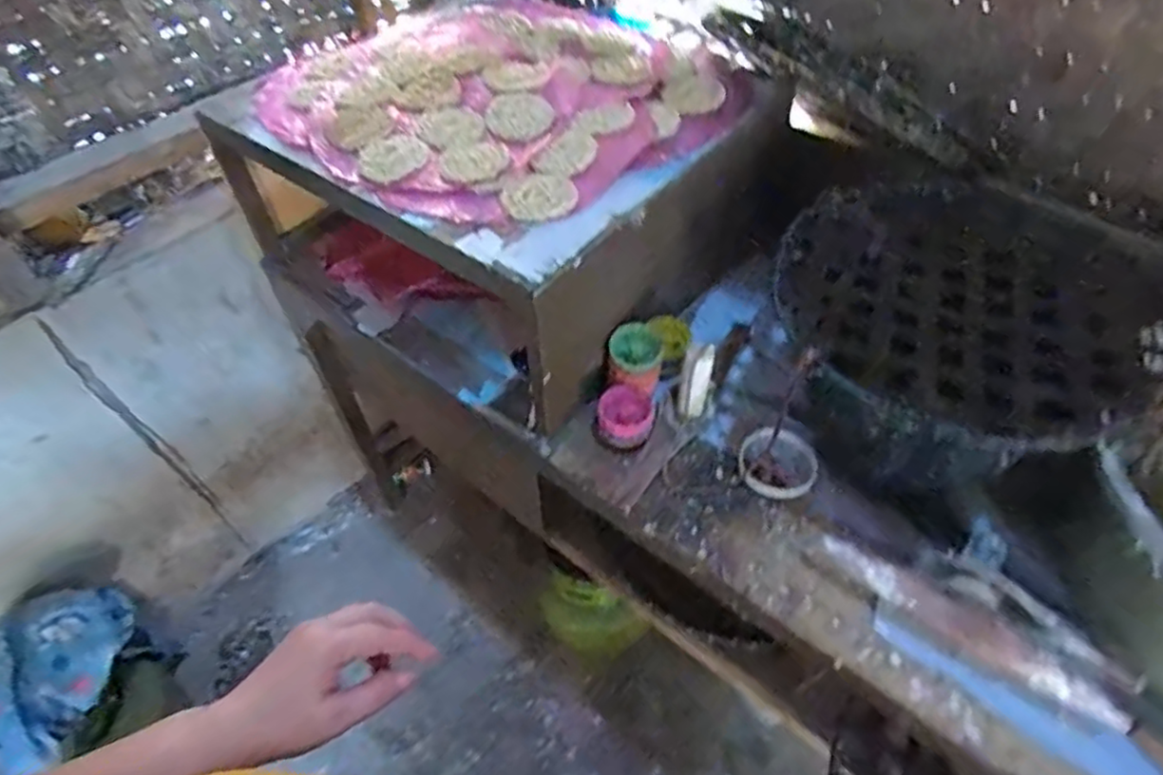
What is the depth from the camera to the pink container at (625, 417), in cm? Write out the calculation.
Edges: (625, 384), (625, 450)
Actual size across the view ≈ 7.8 cm
Size in pixels = 450 − 384 = 66 px
Focal length ≈ 670 px
Depth = focal length × actual size / size in pixels = 670 × 7.8 / 66 = 79.2 cm
